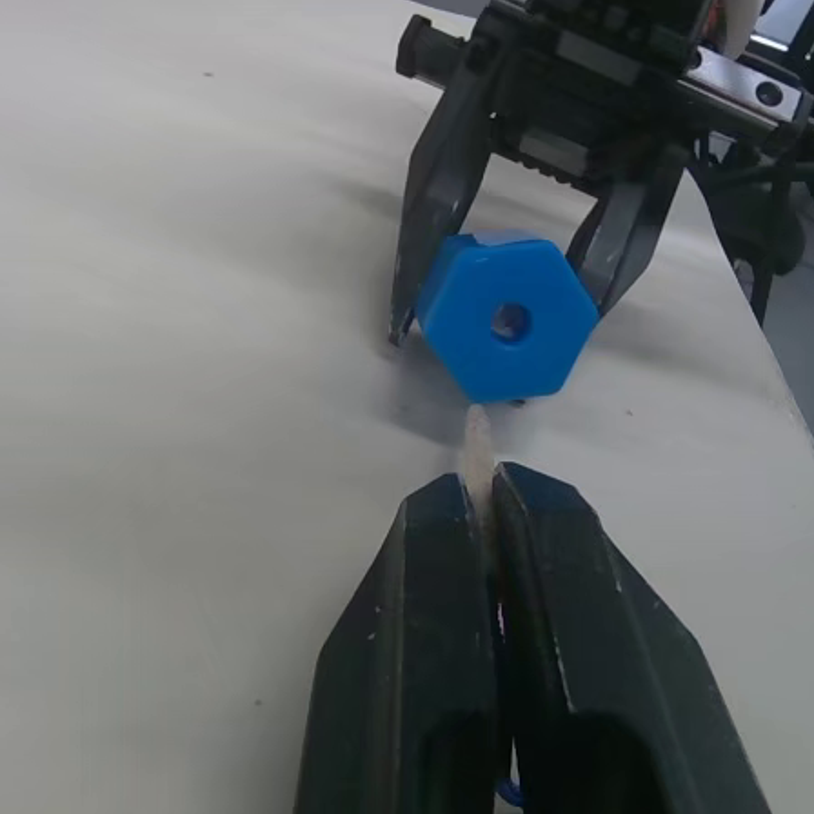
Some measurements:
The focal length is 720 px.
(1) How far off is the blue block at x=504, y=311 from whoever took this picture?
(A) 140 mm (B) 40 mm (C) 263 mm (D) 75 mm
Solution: (A)
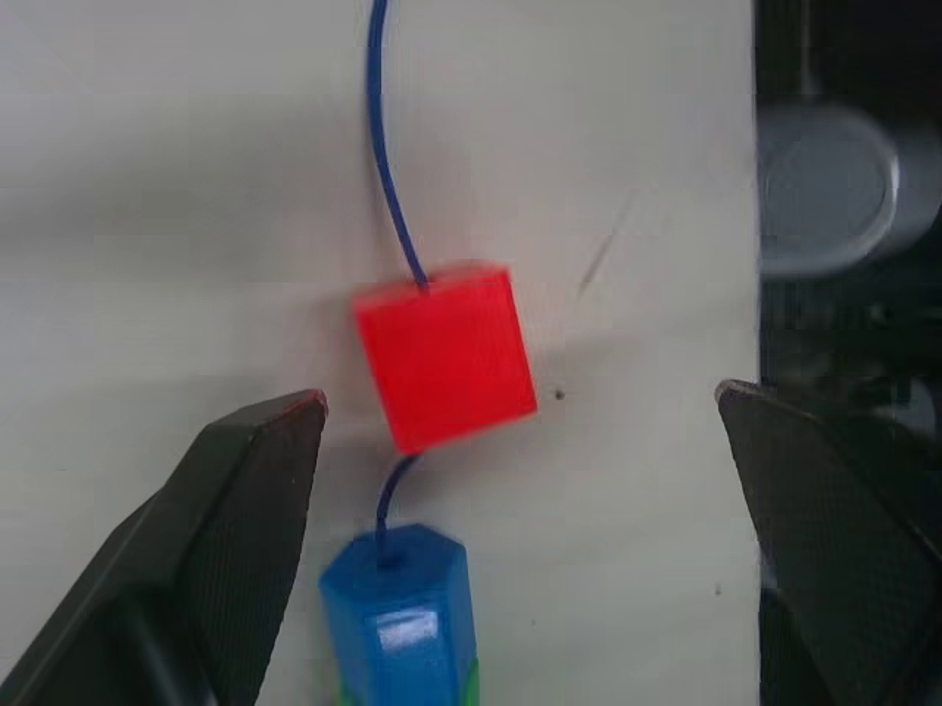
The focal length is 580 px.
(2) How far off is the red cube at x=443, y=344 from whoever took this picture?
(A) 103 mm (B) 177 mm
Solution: (A)
